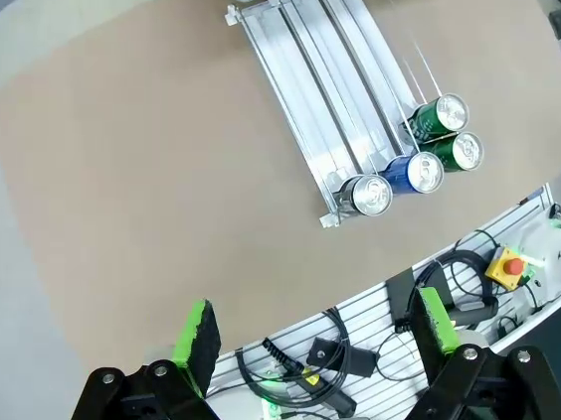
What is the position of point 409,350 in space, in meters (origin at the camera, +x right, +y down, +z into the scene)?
(0.290, 0.320, 0.733)

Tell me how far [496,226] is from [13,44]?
7.047 feet

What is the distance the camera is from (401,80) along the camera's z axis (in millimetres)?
559

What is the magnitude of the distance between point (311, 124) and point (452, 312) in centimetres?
50.7

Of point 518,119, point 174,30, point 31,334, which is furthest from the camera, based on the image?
point 31,334

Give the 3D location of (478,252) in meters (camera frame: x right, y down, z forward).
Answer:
(0.465, 0.099, 0.751)

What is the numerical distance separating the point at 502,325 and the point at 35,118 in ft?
3.65

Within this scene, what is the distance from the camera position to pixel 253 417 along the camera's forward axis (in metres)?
0.65

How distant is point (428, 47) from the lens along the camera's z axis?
22.24 inches

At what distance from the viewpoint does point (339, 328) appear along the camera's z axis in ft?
2.29

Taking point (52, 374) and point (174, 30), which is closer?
point (174, 30)

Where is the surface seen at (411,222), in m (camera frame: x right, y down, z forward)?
(0.219, 0.021, 0.575)

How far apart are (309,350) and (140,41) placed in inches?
26.58

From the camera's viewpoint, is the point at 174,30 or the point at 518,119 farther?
the point at 518,119

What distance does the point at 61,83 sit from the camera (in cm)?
51.1

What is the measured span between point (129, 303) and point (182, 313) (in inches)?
3.52

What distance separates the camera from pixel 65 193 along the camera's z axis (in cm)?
51.9

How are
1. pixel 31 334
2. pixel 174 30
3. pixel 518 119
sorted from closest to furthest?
pixel 174 30, pixel 518 119, pixel 31 334

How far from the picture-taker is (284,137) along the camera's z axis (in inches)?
21.68

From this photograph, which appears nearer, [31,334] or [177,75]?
[177,75]

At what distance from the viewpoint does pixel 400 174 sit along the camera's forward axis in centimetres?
43.8

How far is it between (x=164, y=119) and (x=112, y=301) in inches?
12.00

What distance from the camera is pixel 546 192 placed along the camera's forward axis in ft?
2.48
